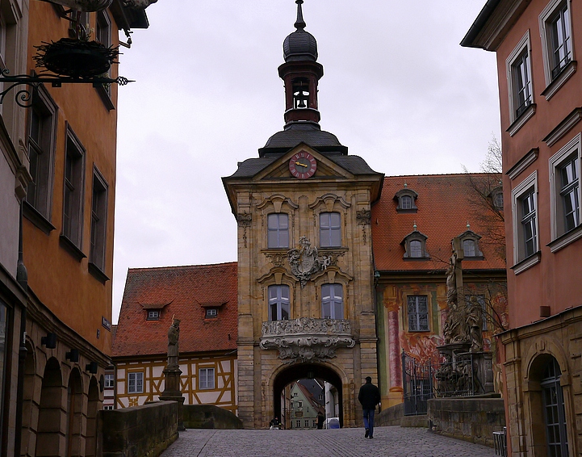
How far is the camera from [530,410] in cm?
1547

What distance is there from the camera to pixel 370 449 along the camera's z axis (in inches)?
833

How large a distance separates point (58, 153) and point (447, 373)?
1486cm

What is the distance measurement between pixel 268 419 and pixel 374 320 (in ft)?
19.2

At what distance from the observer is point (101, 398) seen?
1640 cm

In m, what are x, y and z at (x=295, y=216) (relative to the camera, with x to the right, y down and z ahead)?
(0.17, -0.49, 42.03)

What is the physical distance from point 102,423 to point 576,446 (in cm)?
650

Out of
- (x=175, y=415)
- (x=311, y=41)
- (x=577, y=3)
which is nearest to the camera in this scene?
(x=577, y=3)

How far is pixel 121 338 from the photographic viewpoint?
1767 inches

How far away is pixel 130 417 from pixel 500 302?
28951 mm

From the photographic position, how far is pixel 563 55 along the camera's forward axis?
14.5m

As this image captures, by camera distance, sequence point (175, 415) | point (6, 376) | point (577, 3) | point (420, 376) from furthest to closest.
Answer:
1. point (420, 376)
2. point (175, 415)
3. point (577, 3)
4. point (6, 376)

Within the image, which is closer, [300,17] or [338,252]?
[338,252]

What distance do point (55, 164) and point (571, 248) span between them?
7140mm

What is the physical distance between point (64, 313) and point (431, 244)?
105ft

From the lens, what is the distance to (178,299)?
47185 mm

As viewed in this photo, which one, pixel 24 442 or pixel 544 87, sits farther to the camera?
pixel 544 87

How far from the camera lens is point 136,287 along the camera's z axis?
48.5m

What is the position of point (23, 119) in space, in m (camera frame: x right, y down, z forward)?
(-3.08, -1.26, 11.46)

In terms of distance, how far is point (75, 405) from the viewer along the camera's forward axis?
556 inches

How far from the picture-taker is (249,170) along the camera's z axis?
42.9m

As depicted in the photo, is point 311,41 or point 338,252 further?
point 311,41

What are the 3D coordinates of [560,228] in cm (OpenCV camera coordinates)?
(392, -1, 1452)
